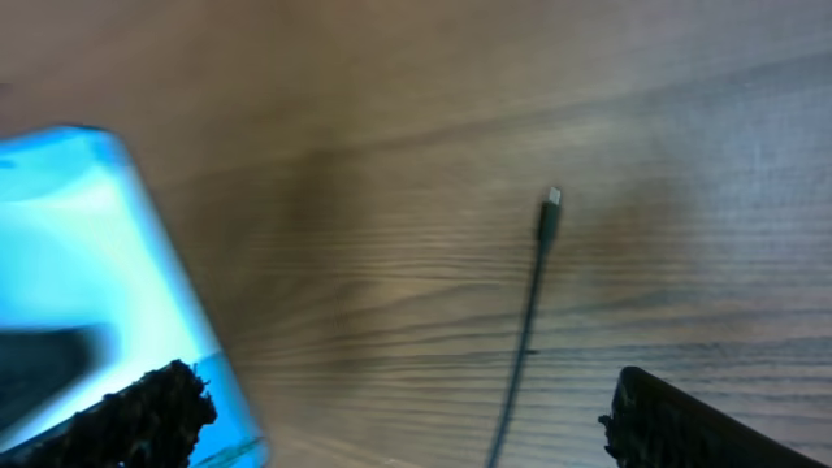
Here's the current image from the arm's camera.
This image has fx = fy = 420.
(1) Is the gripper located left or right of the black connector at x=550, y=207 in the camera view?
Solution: left
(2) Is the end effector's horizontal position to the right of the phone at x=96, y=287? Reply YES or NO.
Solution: YES
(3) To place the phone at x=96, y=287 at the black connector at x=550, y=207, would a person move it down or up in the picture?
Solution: up
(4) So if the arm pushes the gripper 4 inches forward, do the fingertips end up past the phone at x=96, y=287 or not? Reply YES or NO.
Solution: YES
